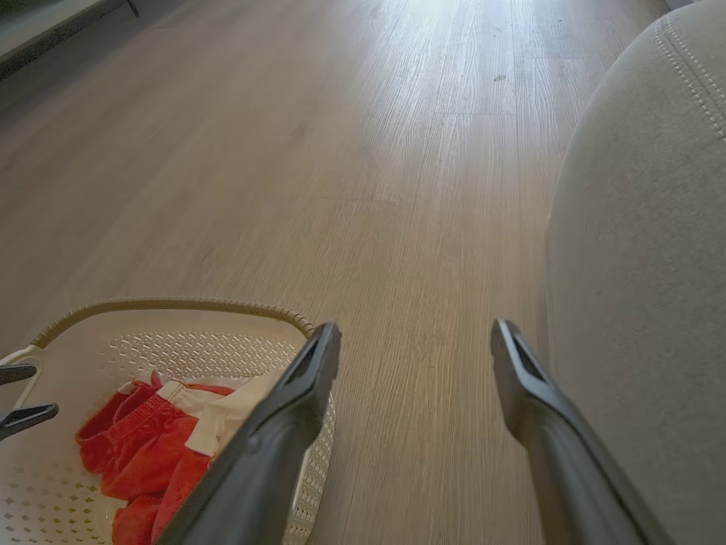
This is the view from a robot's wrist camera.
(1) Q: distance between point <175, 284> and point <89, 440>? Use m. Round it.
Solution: 0.26
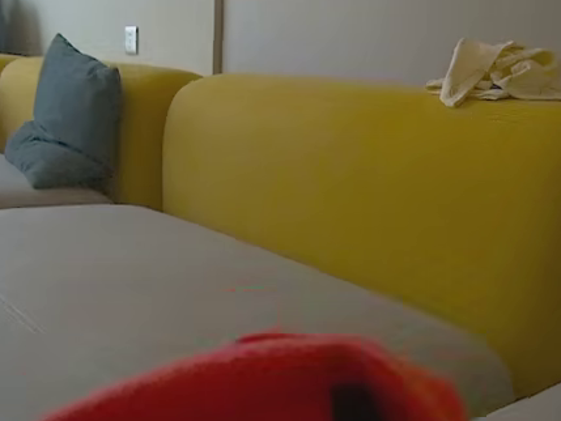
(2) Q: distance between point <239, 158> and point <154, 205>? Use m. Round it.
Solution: 0.36
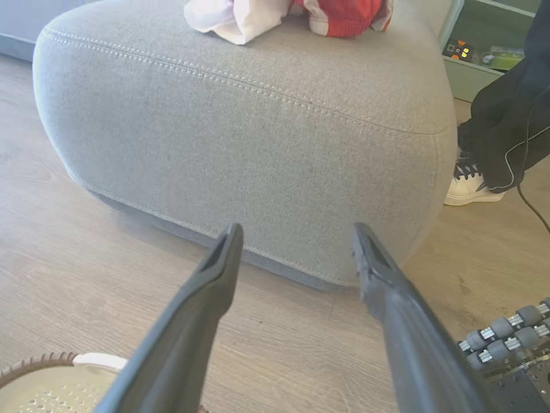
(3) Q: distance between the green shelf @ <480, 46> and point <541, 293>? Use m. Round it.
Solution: 1.26
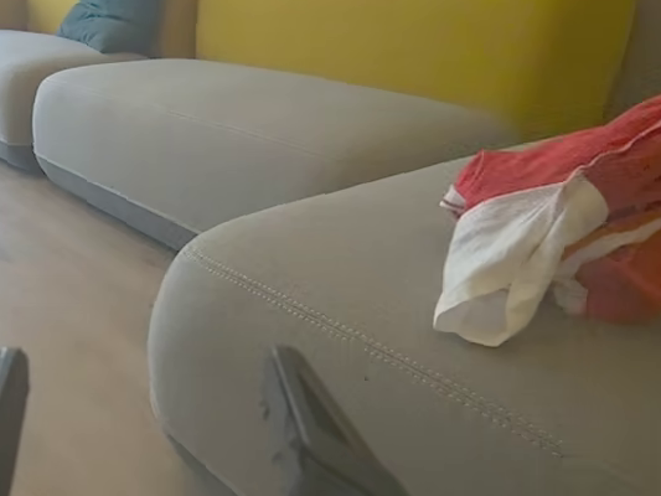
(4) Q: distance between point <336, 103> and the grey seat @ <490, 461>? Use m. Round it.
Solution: 0.89
